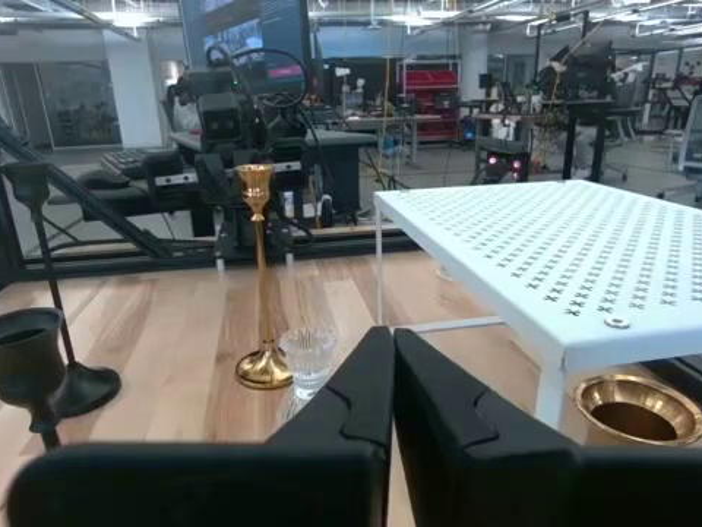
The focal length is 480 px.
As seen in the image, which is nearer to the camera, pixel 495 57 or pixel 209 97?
pixel 209 97

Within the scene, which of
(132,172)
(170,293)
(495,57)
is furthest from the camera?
(495,57)

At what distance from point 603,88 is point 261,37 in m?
3.67

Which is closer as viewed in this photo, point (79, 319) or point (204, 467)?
point (204, 467)

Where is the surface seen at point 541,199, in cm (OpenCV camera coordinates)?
(16.7, -5.5, 41.6)

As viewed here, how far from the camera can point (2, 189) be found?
659 millimetres

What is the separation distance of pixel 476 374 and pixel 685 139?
15.647ft

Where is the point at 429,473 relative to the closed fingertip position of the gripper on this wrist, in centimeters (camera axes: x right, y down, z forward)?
(0.2, 1.2, -3.8)

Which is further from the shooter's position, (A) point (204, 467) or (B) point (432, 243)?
(B) point (432, 243)

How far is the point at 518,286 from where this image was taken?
0.761 feet

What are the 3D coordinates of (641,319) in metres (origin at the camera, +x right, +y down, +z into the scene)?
(0.119, 0.023, 0.194)

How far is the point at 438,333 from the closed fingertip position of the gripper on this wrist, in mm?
416

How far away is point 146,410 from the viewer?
15.42 inches

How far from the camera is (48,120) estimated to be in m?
3.84

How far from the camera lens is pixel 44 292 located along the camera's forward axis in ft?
2.14

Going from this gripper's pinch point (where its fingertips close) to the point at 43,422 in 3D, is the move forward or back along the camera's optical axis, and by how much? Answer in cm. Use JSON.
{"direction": "forward", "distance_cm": 7.1}

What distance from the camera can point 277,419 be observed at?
377 millimetres

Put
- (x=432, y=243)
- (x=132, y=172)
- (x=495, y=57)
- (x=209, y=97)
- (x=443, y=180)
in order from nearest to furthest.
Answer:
(x=432, y=243), (x=209, y=97), (x=132, y=172), (x=443, y=180), (x=495, y=57)

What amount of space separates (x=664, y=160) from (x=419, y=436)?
209.06 inches

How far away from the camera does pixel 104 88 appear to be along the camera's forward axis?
3.90 metres

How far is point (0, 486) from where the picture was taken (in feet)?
1.04

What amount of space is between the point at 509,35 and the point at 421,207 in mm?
4517

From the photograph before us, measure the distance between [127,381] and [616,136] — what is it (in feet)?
16.69

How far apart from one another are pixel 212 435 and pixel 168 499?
359mm

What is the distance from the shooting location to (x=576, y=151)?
13.918 ft

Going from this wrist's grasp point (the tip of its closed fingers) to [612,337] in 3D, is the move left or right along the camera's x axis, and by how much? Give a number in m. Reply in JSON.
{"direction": "right", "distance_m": 0.090}

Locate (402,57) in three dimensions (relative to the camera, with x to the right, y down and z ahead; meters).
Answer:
(0.453, -1.792, 4.158)
